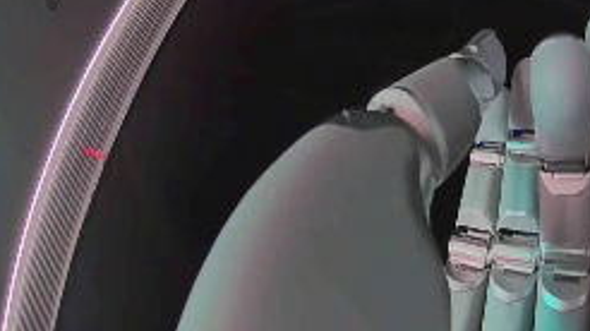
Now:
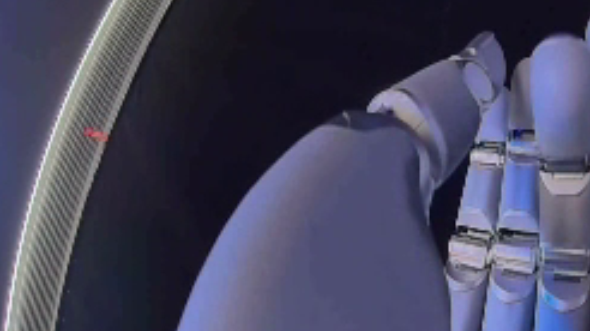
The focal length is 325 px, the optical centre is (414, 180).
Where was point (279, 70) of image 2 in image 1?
[278, 99]
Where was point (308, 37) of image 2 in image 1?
[308, 65]
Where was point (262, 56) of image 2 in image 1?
[261, 84]
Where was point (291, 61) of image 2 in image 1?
[290, 90]
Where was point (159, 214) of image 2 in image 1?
[155, 241]
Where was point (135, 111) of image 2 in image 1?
[134, 133]
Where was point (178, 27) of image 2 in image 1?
[179, 49]
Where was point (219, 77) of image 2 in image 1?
[218, 104]
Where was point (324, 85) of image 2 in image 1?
[324, 116]
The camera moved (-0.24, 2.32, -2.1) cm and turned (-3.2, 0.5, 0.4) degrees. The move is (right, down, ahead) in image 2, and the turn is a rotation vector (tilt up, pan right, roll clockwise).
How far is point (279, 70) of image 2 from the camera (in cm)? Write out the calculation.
Match in image 1: (278, 99)
Lens distortion: too large to triangulate
Depth by eye ≈ 76.0 cm
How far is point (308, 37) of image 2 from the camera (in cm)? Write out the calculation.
Match in image 1: (308, 65)
Lens distortion: too large to triangulate
Depth by eye ≈ 76.8 cm
